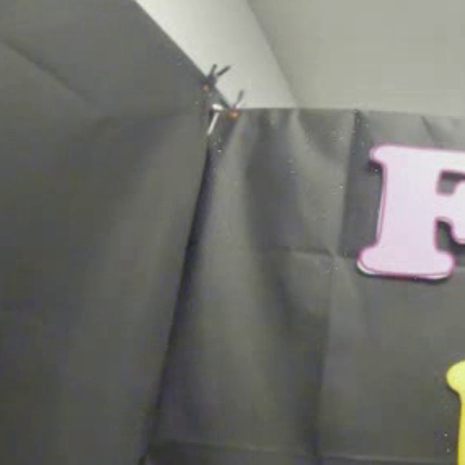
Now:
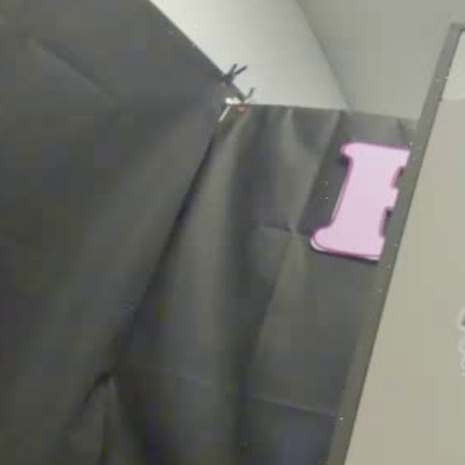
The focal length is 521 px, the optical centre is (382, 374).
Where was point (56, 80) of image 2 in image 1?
[28, 87]
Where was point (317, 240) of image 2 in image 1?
[365, 262]
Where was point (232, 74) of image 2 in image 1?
[214, 76]
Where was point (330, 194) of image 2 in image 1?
[368, 208]
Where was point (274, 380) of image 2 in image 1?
[354, 433]
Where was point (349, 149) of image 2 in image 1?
[379, 153]
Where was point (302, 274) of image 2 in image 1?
[357, 304]
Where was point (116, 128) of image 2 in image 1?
[105, 146]
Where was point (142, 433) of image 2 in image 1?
out of view
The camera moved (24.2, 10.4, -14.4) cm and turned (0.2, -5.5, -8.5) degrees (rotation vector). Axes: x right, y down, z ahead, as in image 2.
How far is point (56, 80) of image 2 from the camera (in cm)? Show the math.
In image 1: (28, 87)
Lens distortion: too large to triangulate
Estimated depth: about 70.4 cm
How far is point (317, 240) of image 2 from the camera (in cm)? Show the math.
In image 1: (365, 262)
Lens distortion: too large to triangulate
Estimated depth: about 112.2 cm
